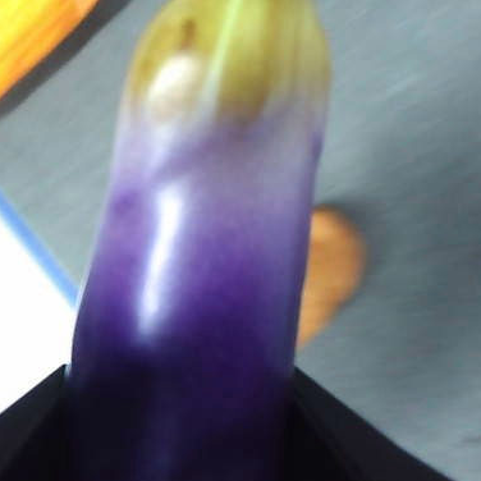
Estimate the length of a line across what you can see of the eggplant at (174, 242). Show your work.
True size ≈ 3.4 cm
Edges: (97, 235), (308, 255)
Size in the image = sqrt((308 - 97)^2 + (255 - 235)^2) = 212 px
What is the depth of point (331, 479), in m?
0.084
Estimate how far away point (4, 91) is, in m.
0.312
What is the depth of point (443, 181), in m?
0.321
